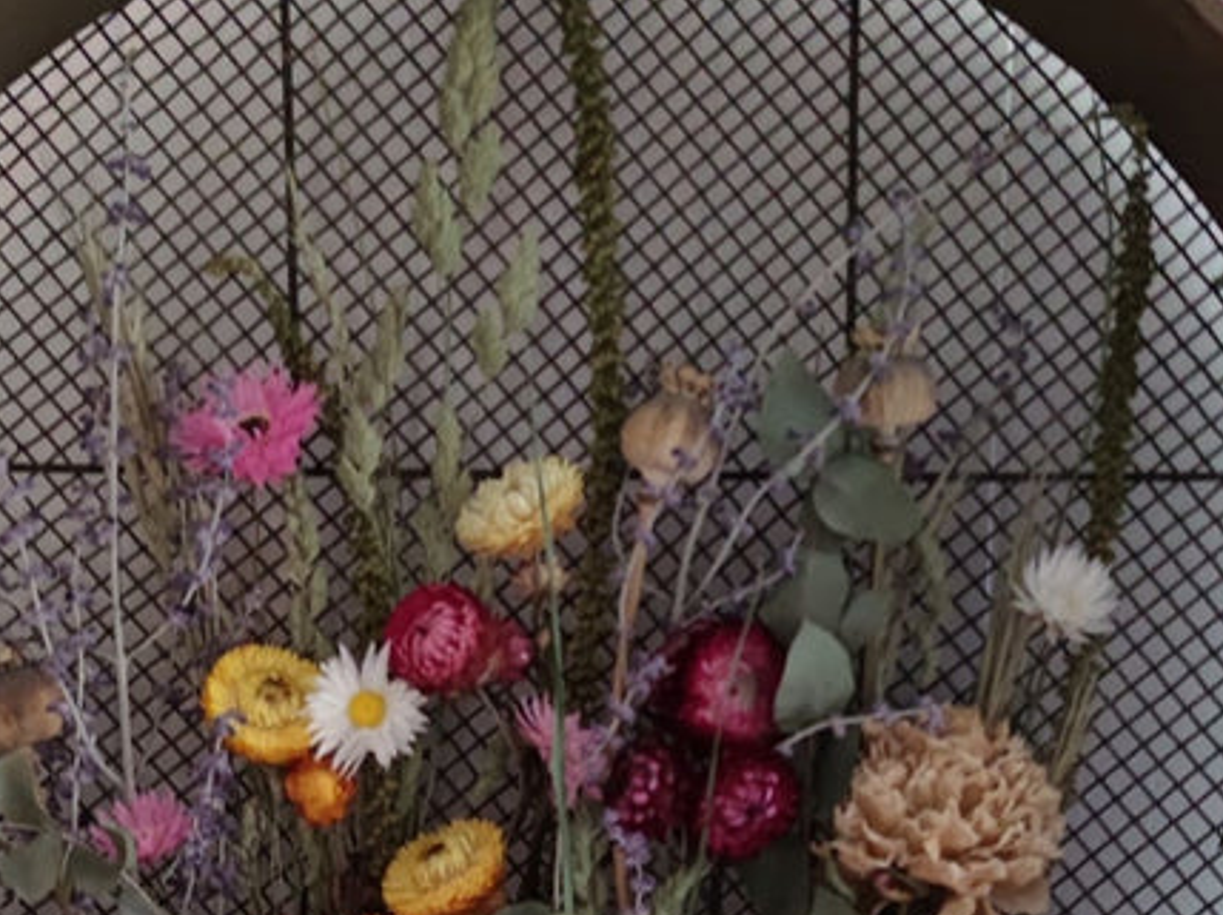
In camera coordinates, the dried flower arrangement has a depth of 66.2 cm.
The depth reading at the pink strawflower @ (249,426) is 64.5 cm.
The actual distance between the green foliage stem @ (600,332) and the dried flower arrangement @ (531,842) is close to 12.0 cm.
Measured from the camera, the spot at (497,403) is 70.1 cm away.
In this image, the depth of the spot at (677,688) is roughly 63.7 cm.
